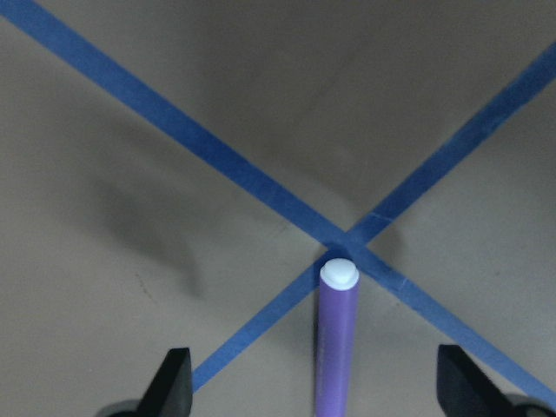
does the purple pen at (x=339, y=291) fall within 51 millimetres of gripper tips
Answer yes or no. Yes
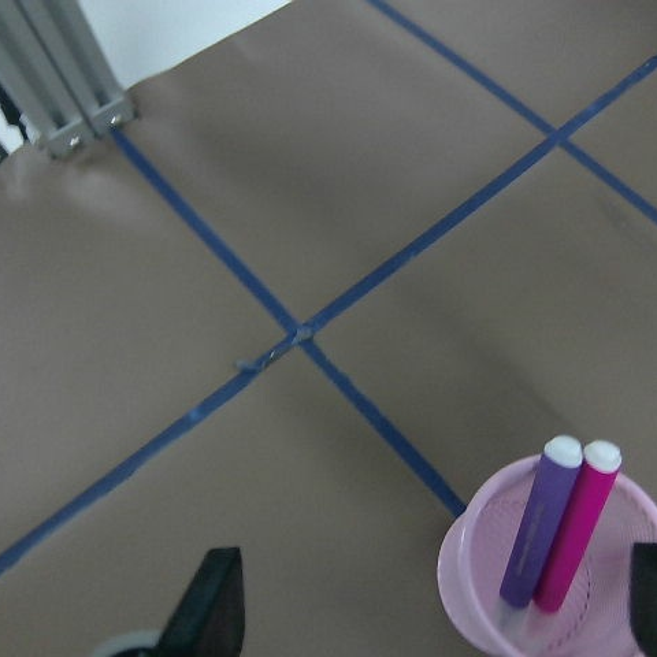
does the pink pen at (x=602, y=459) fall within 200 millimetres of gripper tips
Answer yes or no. Yes
